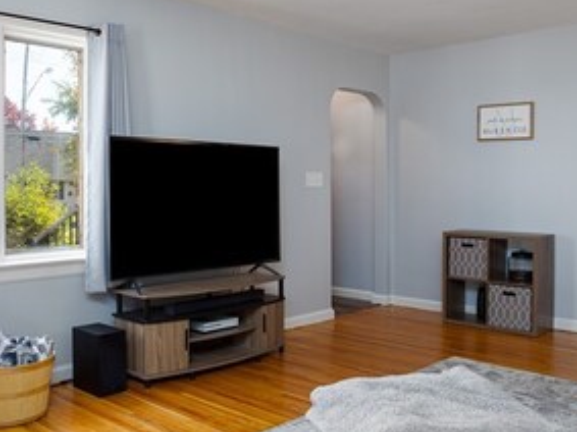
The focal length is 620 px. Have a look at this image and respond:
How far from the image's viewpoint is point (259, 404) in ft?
11.3

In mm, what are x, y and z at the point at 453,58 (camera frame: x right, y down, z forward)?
(1513, -1485, 6036)

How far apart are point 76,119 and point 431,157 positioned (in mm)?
3602

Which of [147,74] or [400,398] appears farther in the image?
[147,74]

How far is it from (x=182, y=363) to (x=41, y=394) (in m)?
0.93

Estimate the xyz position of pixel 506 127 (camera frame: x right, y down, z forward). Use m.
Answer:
(1.89, -0.79, 5.76)

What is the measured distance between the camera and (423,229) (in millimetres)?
6328

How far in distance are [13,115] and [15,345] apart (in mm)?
1359

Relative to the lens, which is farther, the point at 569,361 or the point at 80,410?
the point at 569,361

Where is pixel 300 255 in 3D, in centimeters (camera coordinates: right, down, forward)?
(8, 33, 535)

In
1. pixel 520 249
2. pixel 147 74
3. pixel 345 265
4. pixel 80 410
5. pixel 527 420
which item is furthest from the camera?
pixel 345 265

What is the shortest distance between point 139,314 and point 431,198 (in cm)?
344

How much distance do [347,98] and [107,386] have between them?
448cm

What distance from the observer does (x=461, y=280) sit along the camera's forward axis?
5.74m

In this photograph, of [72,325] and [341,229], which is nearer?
[72,325]

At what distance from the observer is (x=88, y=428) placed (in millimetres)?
3004

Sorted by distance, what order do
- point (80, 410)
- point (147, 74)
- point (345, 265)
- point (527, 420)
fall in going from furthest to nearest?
point (345, 265) > point (147, 74) > point (80, 410) > point (527, 420)

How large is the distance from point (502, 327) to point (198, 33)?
134 inches

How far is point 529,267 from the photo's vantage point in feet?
17.9

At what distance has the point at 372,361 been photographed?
4416mm

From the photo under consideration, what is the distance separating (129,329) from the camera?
368cm

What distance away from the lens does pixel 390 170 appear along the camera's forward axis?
649cm

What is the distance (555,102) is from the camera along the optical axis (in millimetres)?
5493
